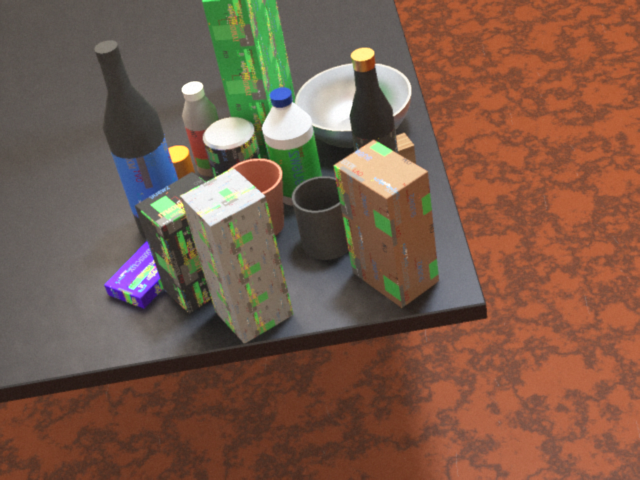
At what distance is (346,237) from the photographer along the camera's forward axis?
136.1cm

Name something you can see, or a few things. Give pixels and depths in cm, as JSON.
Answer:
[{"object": "bottle", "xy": [133, 133], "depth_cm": 138.8}]

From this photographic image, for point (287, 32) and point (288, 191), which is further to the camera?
point (287, 32)

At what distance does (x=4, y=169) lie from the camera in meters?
1.70

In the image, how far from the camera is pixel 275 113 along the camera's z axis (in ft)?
4.74

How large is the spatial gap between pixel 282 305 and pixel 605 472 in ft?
2.85

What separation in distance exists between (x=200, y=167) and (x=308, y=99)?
201 millimetres

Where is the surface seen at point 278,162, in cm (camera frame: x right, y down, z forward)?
(-5.8, -10.9, 147.8)

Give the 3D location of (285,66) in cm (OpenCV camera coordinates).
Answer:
(-5.4, -27.2, 165.5)

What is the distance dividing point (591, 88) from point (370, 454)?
1271mm

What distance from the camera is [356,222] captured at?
131.5cm

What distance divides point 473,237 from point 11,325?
126.3 centimetres

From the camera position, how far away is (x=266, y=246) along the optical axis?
1.27m

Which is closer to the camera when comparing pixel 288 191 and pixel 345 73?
pixel 288 191

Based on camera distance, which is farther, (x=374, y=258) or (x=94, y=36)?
(x=94, y=36)

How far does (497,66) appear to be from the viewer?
291.8 cm

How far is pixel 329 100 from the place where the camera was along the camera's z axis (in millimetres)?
1667

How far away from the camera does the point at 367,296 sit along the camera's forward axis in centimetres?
136.7
